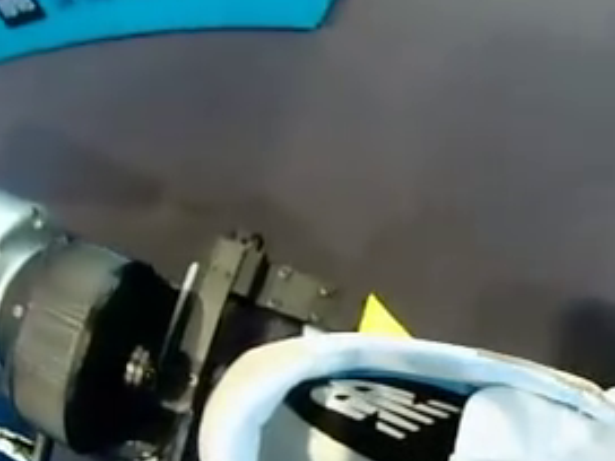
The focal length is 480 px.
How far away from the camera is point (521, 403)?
5.49 inches

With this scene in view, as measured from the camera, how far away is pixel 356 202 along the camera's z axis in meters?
0.270

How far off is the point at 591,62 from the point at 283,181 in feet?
0.750

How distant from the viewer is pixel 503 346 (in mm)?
228

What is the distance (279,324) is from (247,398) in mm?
80

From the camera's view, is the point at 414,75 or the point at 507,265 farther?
the point at 414,75

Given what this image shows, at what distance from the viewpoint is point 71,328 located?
0.128m

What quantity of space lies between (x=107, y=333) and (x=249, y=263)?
80 mm

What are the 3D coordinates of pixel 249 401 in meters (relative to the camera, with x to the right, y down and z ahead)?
(-0.018, 0.047, 0.130)

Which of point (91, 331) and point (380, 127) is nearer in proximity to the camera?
point (91, 331)

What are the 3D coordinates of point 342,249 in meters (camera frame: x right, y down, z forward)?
(0.019, 0.011, 0.261)

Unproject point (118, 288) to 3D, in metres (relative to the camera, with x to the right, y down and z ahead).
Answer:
(-0.061, 0.014, 0.142)

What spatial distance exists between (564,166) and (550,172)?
11 millimetres

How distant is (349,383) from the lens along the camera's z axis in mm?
186

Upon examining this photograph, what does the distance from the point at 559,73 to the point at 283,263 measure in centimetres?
22.1

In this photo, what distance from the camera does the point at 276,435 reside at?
0.626 feet

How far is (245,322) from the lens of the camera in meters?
0.208

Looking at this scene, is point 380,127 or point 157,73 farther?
point 157,73

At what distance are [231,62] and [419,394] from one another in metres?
0.257

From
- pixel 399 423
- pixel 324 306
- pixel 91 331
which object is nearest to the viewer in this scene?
pixel 91 331

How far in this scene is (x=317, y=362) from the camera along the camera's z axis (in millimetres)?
147

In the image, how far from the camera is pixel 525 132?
0.271 meters

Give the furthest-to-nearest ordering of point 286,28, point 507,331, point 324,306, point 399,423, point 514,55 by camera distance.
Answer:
point 286,28, point 514,55, point 507,331, point 324,306, point 399,423
